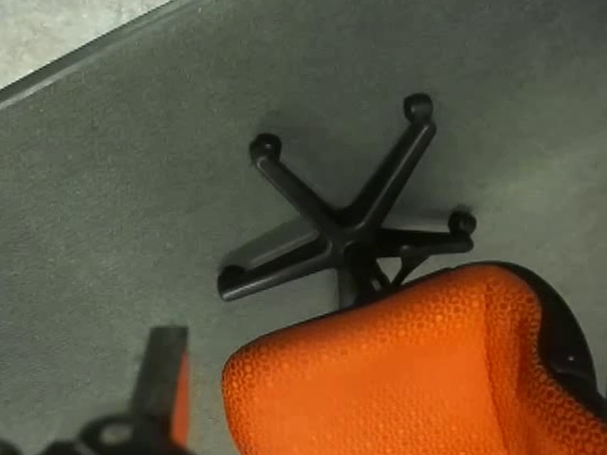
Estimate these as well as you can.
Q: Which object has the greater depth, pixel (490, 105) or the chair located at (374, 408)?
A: Pixel (490, 105)
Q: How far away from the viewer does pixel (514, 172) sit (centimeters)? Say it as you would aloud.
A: One hundred eighty-nine centimetres
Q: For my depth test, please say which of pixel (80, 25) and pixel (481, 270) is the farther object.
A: Pixel (80, 25)
